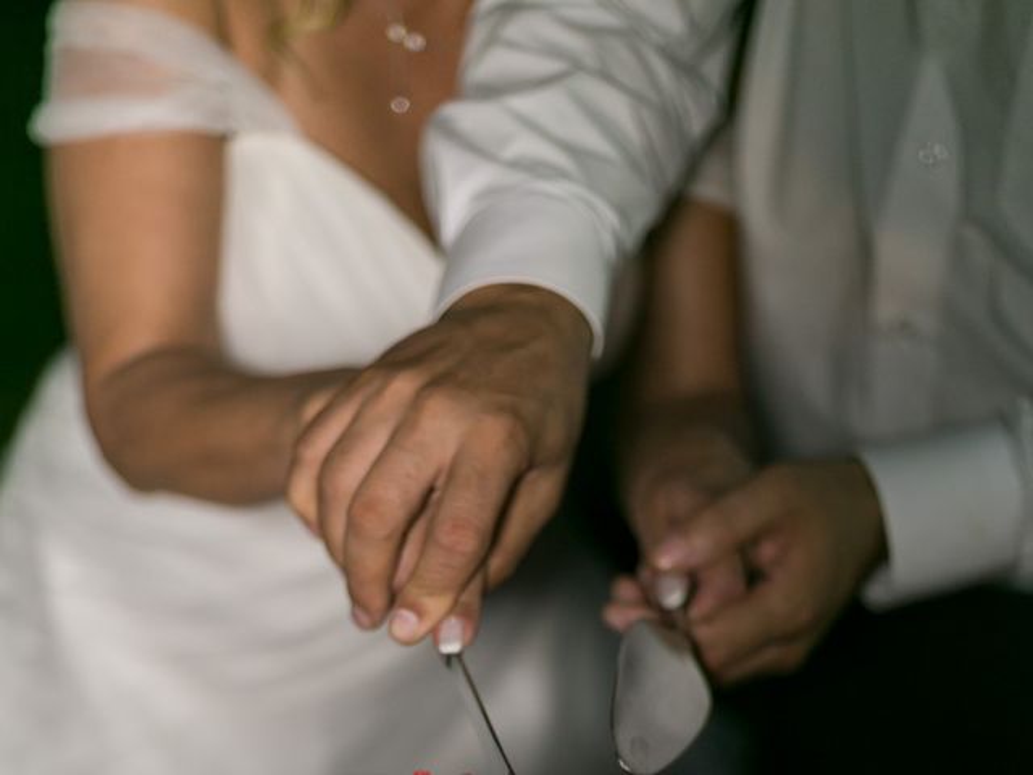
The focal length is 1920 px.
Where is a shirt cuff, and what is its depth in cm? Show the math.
Position in the image: (946, 511)
Edge pixels: (891, 606), (998, 422)
Size in pixels = sqrt((998 - 891)^2 + (606 - 422)^2) = 213 px
Real size: about 9.5 cm
Distance = focal length * real size / size in pixels = 1920 * 9.5 / 213 = 85.6 cm
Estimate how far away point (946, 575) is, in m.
0.861
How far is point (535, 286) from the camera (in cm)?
73.0
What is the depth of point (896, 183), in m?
0.880
